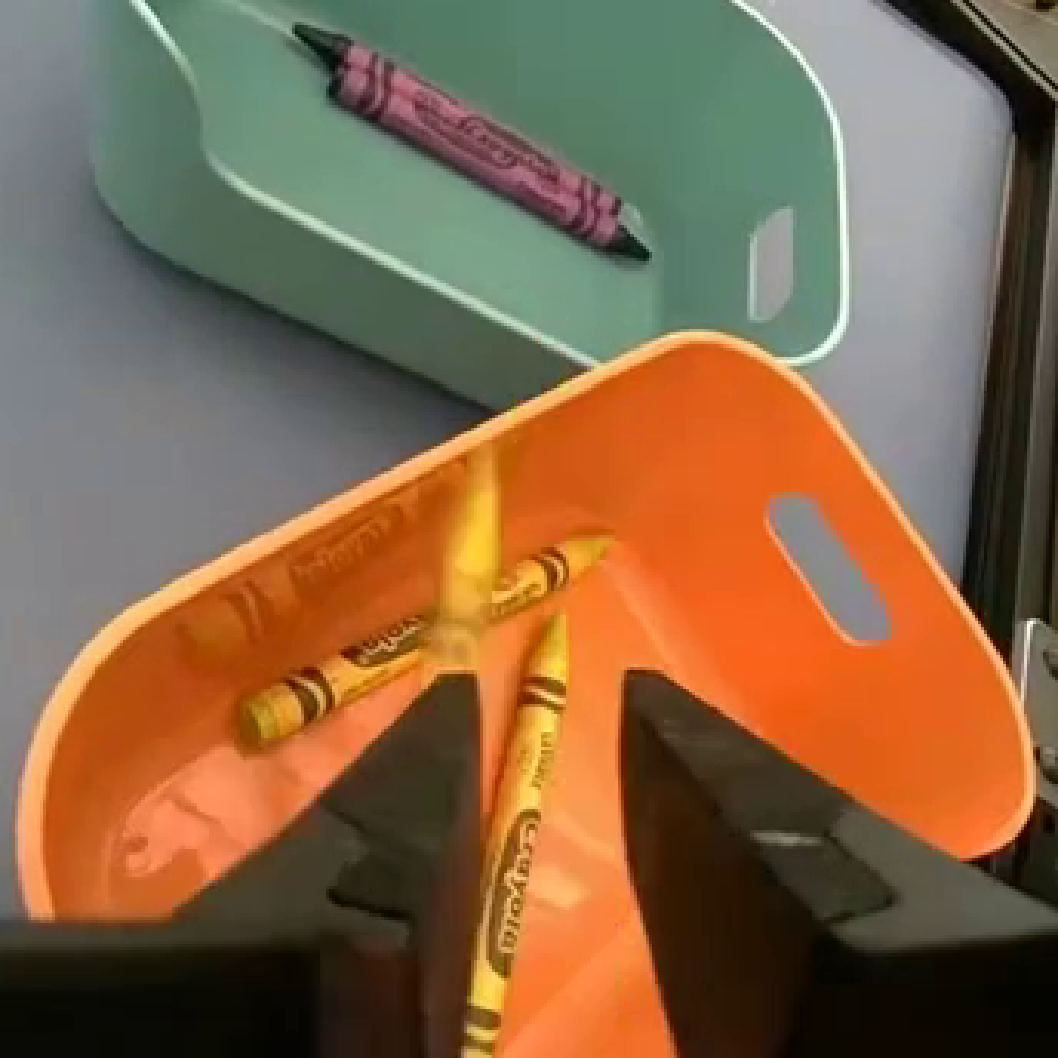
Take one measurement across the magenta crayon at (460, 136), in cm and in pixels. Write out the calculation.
True size ≈ 8.9 cm
Edges: (314, 55), (628, 230)
Apparent size = √((628 − 314)² + (230 − 55)²) = 359 px
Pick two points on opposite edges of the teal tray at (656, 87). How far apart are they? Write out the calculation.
True size ≈ 15.6 cm
Edges: (109, 202), (841, 202)
Apparent size = 841 − 109 = 732 px
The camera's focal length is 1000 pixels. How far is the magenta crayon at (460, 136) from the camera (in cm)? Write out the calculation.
Distance = focal length × true size ÷ apparent size = 1000 × 8.9 ÷ 359 = 24.8 cm
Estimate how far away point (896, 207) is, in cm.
34.8
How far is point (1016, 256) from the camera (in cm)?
36.9
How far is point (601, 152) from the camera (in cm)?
26.0
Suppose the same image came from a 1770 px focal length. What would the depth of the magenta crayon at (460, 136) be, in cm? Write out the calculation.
Distance = focal length × true size ÷ apparent size = 1770 × 8.9 ÷ 359 = 43.9 cm
